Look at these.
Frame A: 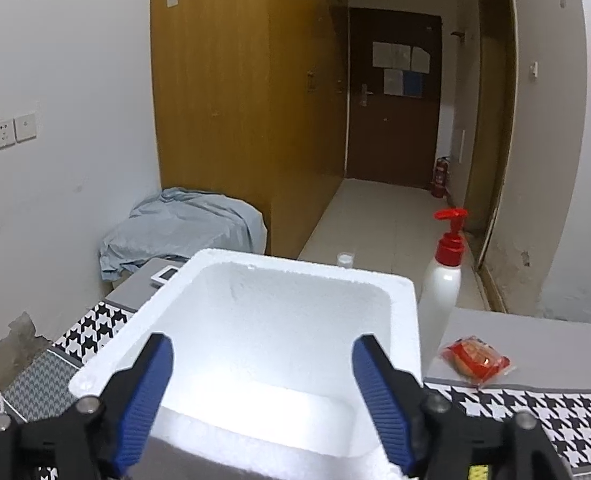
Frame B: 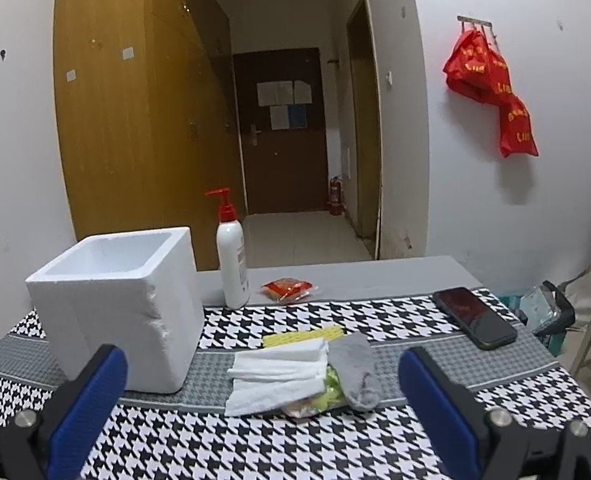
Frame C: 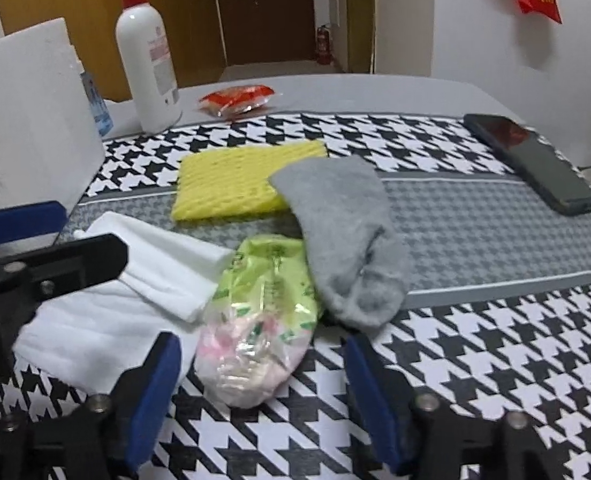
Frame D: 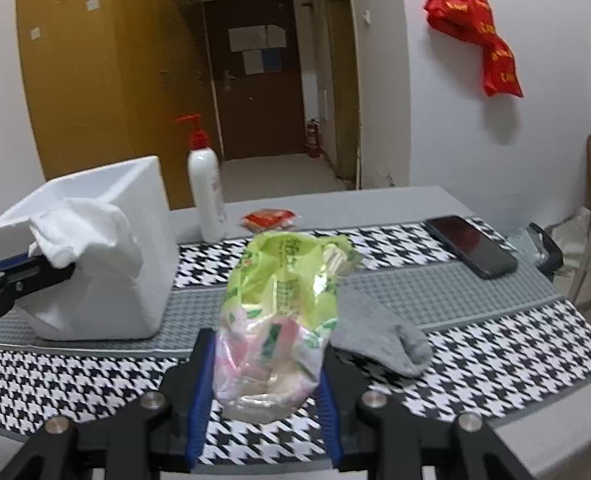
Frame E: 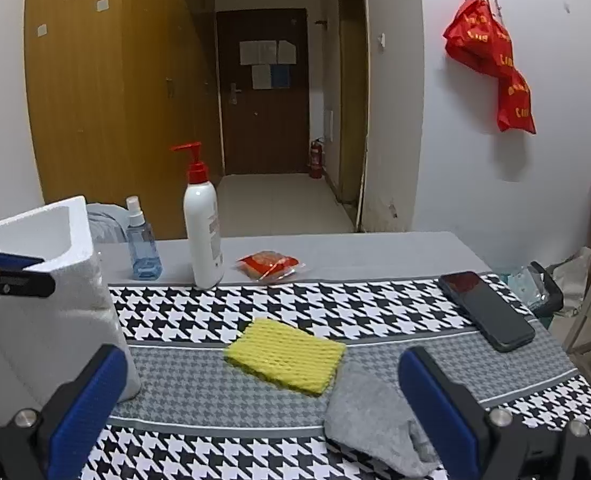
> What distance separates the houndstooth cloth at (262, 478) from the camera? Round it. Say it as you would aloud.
twenty-one centimetres
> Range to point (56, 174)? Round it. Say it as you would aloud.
one hundred thirty-one centimetres
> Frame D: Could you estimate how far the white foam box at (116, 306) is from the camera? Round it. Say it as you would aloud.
twenty-nine centimetres
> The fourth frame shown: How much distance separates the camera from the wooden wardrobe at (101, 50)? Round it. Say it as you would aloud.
one hundred twelve centimetres
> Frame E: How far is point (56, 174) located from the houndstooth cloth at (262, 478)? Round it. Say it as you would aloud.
one hundred seventy centimetres
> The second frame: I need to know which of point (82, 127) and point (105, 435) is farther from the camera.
point (82, 127)
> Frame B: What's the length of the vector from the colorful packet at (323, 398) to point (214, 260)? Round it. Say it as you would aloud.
two hundred twenty-four centimetres
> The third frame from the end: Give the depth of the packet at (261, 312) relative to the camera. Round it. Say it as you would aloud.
thirteen centimetres
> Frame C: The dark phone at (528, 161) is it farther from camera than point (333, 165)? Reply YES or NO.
YES
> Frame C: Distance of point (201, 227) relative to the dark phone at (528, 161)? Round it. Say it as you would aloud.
twenty-nine centimetres
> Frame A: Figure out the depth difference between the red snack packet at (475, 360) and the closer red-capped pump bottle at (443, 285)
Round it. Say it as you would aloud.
five centimetres
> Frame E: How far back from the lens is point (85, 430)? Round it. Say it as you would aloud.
seven centimetres
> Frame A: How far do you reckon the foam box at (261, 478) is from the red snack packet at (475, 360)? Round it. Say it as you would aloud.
thirty-three centimetres
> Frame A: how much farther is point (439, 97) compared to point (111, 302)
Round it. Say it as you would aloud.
two hundred sixty-eight centimetres
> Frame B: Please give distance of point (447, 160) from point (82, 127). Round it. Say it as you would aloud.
one hundred seventy-nine centimetres
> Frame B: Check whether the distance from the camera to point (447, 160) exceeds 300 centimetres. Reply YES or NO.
NO
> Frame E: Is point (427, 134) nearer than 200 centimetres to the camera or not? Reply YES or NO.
YES
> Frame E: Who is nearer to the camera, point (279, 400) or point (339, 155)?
point (279, 400)
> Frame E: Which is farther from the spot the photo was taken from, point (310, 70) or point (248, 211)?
point (310, 70)
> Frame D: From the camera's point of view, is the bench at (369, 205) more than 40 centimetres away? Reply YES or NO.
YES
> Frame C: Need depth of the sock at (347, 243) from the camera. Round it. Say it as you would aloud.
fifteen centimetres
